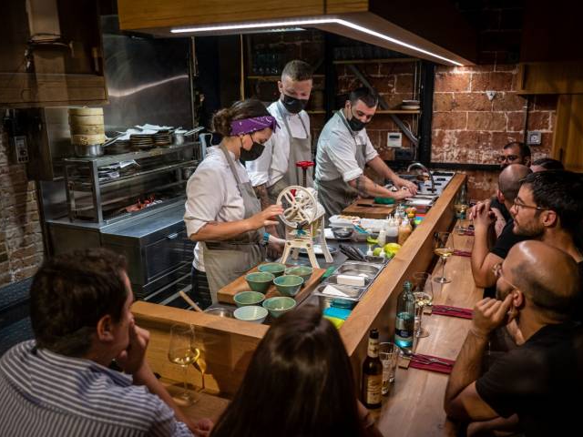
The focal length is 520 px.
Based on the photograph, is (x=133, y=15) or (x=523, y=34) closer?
(x=133, y=15)

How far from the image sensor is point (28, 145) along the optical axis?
4.45 metres

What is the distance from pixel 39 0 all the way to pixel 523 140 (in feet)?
17.2

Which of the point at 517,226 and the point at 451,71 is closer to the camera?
the point at 517,226

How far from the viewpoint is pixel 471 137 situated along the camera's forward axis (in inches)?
249

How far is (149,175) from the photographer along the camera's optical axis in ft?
18.1

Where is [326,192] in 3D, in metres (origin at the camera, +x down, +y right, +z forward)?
(-0.26, 0.35, 5.13)

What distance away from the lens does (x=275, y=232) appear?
11.8 feet

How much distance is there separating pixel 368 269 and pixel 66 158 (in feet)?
9.51

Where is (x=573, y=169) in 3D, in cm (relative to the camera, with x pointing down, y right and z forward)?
(-54, 313, 574)

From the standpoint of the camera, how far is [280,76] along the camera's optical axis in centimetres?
661

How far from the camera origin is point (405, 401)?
2000 mm

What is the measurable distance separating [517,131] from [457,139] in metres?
0.68

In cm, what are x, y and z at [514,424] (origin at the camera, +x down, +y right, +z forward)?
(78, 84, 196)

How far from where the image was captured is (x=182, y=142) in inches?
212

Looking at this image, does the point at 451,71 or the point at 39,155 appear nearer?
the point at 39,155

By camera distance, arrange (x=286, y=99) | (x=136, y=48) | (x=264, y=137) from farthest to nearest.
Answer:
(x=136, y=48) → (x=286, y=99) → (x=264, y=137)

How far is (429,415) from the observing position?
1934 millimetres

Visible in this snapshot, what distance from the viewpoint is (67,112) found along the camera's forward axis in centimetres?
459

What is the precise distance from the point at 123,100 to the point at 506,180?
3833mm

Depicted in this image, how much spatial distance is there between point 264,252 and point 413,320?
1.21 metres

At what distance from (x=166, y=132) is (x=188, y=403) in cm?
368

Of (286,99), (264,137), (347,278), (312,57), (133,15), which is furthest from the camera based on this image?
(312,57)
